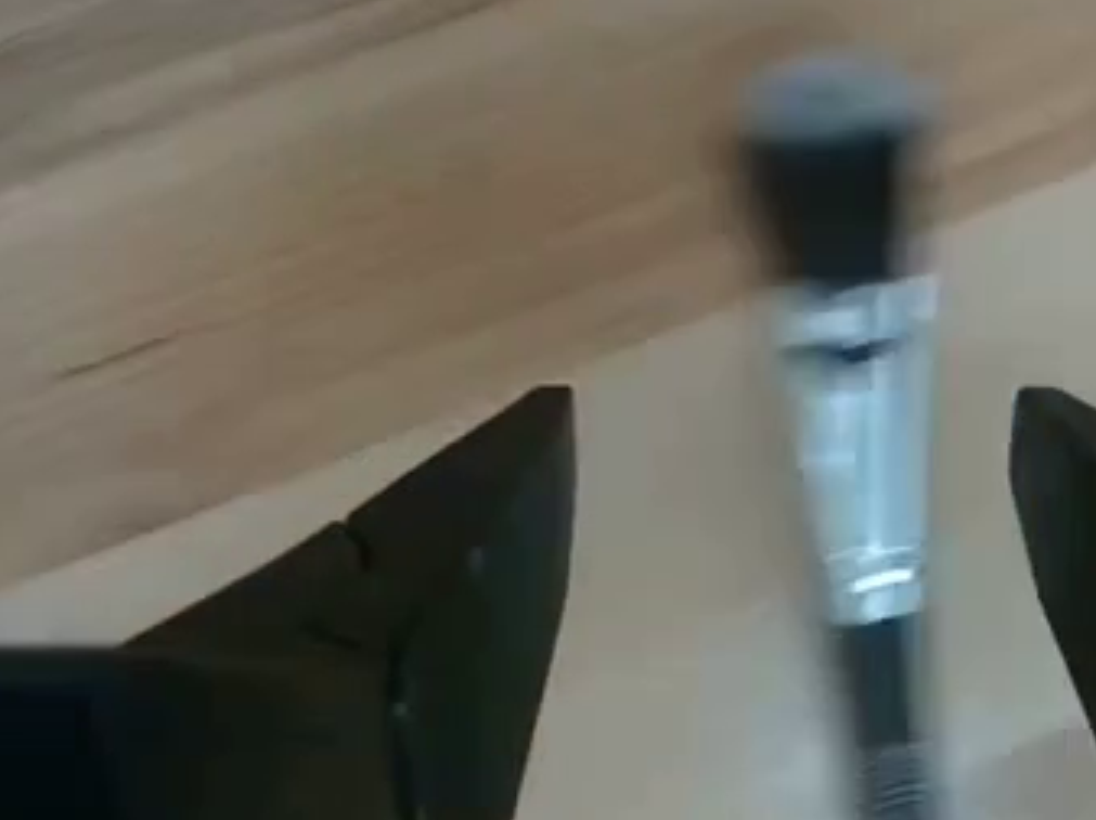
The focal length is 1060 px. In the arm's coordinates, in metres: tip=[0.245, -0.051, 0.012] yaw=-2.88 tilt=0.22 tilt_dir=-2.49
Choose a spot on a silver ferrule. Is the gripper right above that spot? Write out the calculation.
Silver ferrule: at (853, 333)
Going straight down, the gripper lands at: (743, 354)
Gap right in the image ≈ 0.015 m
Gap up in the image ≈ 0.001 m
Image right, in the arm's axes = (cos(yaw), sin(yaw)) = (cos(-2.88), sin(-2.88)) = (-0.966, -0.259)
Image up, in the arm's axes = (-sin(yaw), cos(yaw)) = (0.259, -0.966)
Move = gap right · image right + gap up · image up = 0.015 · (-0.966, -0.259) + 0.001 · (0.259, -0.966) = (-0.014, -0.005) m
Goal = tip + move = (0.245, -0.051) + (-0.014, -0.005) = (0.231, -0.056) m
Distance to move = √((-0.014)² + (-0.005)²) = 0.015 m
Lined up (within 0.02 m)? 0.015 < 0.02, so yes
